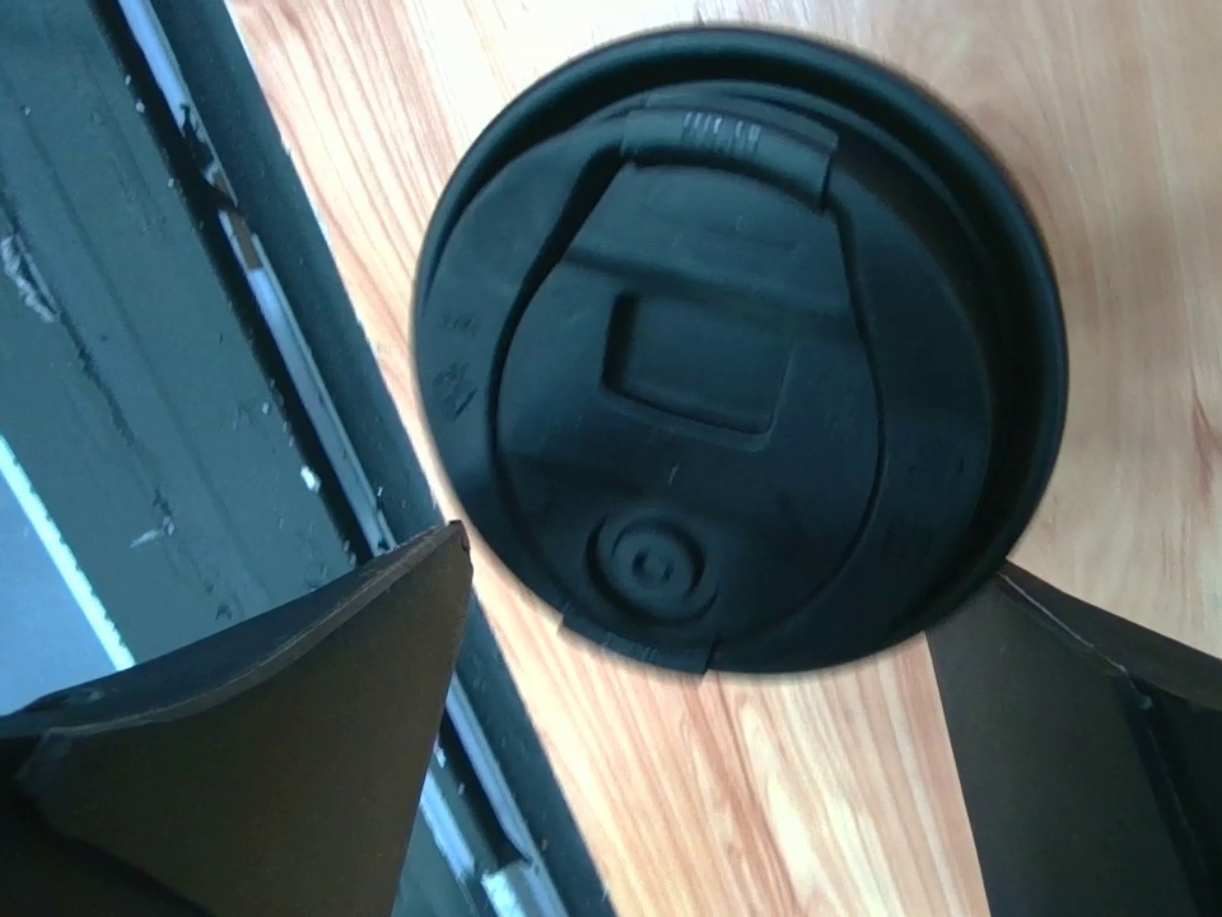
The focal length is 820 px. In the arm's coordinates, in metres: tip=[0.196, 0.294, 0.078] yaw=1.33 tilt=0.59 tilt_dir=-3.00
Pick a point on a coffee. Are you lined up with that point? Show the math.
Coffee: at (731, 363)
Spot straight below the gripper: (689, 550)
Gap right in the picture ≈ 0.014 m
Gap up in the picture ≈ 0.043 m
Picture right, in the arm's axes = (cos(yaw), sin(yaw)) = (cos(1.33), sin(1.33)) = (0.238, 0.971)
Picture up, in the arm's axes = (-sin(yaw), cos(yaw)) = (-0.971, 0.238)
Move = gap right · picture right + gap up · picture up = 0.014 · (0.238, 0.971) + 0.043 · (-0.971, 0.238) = (-0.038, 0.024) m
New position = tip + move = (0.196, 0.294) + (-0.038, 0.024) = (0.158, 0.318) m
Length of the move = √((-0.038)² + 0.024²) = 0.045 m
Lined up (within 0.02 m)? 0.045 ≥ 0.02, so no
